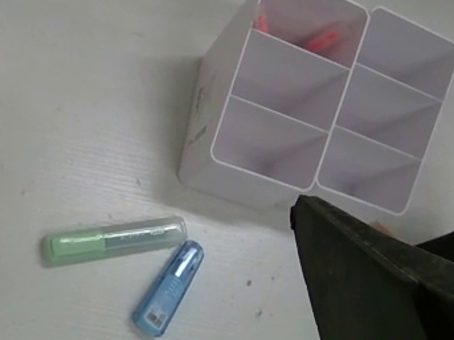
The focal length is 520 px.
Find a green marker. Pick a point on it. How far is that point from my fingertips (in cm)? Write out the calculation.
Where the fingertips would meet: pixel (138, 206), depth ≈ 14.9 cm
Green marker: pixel (130, 238), depth ≈ 41.6 cm
Forward = object depth − fingertip depth = 41.6 − 14.9 = 26.7 cm
Right of the fingertips ≈ -1.7 cm
Down from the fingertips ≈ 5.5 cm
Distance = √(forward² + right² + down²) = √(26.7² + (-1.7)² + 5.5²) = 27.3 cm
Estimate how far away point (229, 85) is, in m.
0.401
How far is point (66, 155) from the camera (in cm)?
43.3
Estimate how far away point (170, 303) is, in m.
0.408
